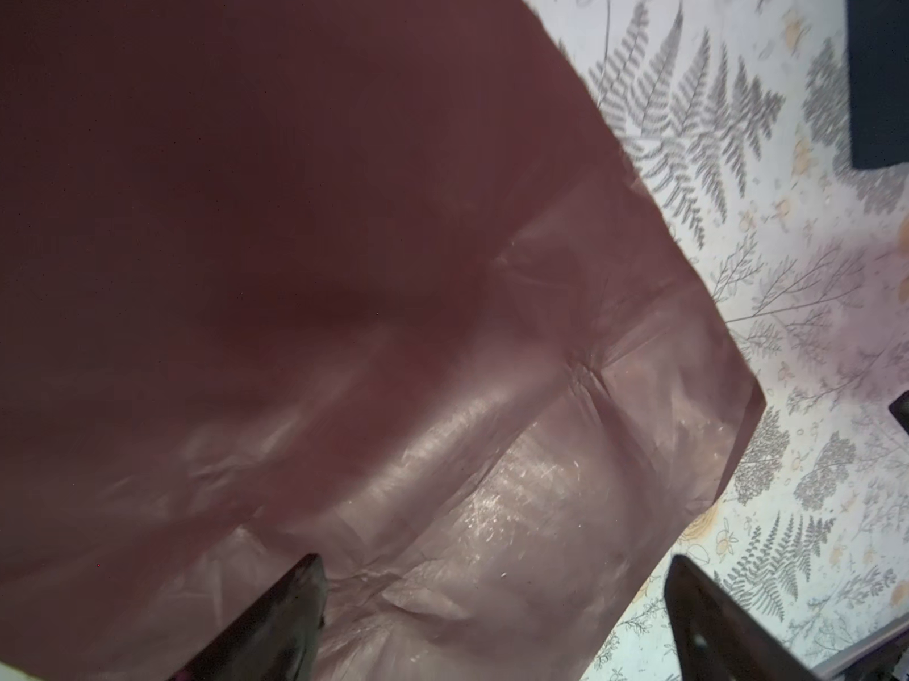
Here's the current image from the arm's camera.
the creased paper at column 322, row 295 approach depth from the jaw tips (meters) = 0.069
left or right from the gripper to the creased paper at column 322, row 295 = left
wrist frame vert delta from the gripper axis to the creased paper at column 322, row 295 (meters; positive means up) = 0.045
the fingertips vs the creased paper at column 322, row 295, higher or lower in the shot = lower
